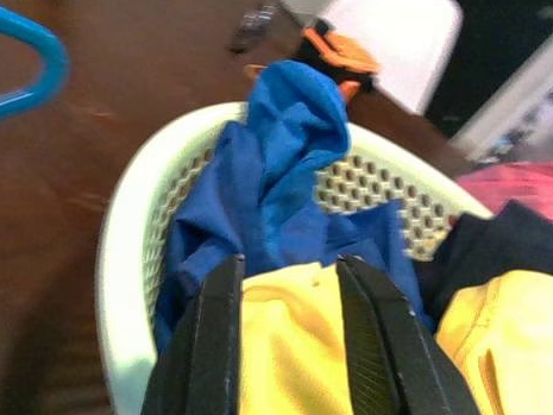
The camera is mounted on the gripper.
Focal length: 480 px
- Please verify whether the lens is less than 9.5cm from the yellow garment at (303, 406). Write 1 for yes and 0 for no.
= 0
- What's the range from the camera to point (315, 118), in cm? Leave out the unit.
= 23.3
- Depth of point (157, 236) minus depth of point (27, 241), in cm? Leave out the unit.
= -4.6
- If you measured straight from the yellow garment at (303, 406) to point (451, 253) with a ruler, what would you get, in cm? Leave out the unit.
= 17.2
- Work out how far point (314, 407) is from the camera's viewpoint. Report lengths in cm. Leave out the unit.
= 14.5
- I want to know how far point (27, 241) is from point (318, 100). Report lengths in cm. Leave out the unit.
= 15.9
